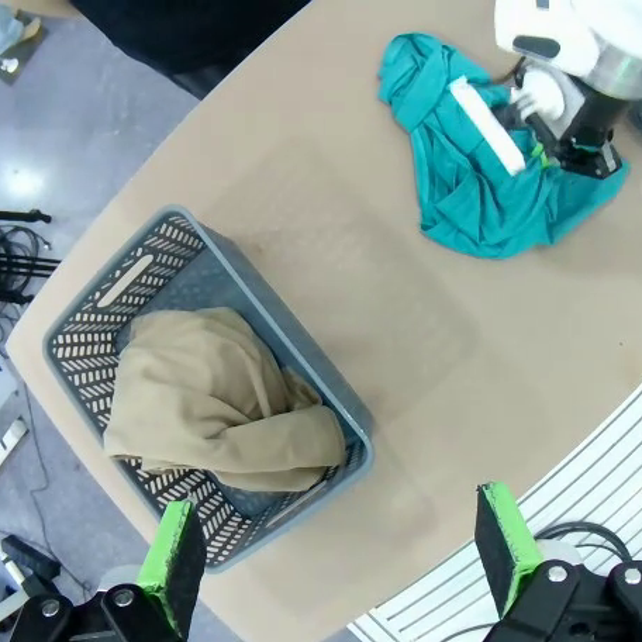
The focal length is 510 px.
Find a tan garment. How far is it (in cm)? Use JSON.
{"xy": [206, 400], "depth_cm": 43.6}
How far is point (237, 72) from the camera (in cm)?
56.0
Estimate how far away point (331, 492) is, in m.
0.437
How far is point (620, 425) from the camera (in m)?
0.628
